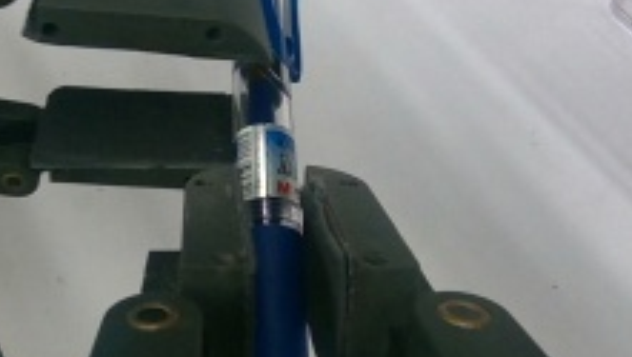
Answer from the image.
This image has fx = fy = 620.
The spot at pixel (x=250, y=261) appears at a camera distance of 8 centimeters.
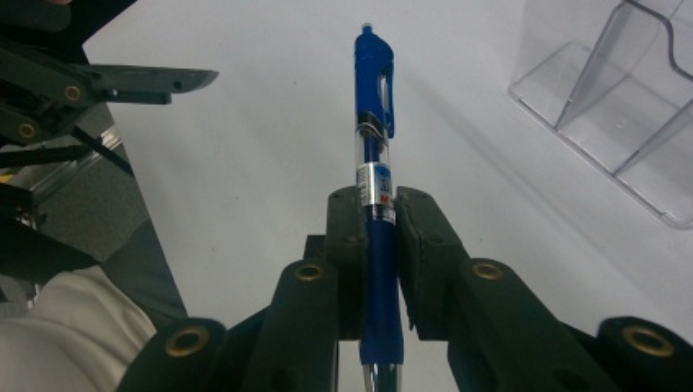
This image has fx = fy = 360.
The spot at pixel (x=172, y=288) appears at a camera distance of 32 centimeters.
